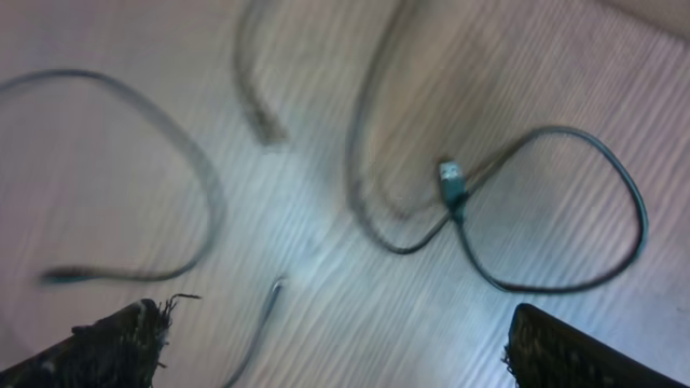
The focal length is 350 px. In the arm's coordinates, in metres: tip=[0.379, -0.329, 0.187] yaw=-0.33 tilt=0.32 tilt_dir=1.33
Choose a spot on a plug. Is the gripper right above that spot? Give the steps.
Plug: at (451, 178)
Where the gripper would land: (350, 210)
Gap right in the image ~ 0.079 m
Gap up in the image ~ 0.027 m
Image right, in the arm's axes = (cos(yaw), sin(yaw)) = (cos(-0.33), sin(-0.33)) = (0.946, -0.324)
Image up, in the arm's axes = (-sin(yaw), cos(yaw)) = (0.324, 0.946)
Move = gap right * image right + gap up * image up = 0.079 * (0.946, -0.324) + 0.027 * (0.324, 0.946) = (0.083, 0.000) m
New position = tip + move = (0.379, -0.329) + (0.083, 0.000) = (0.462, -0.329) m
Distance to move = sqrt(0.083**2 + 0.000**2) = 0.083 m
Lined up (within 0.02 m)? 0.083 >= 0.02, so no
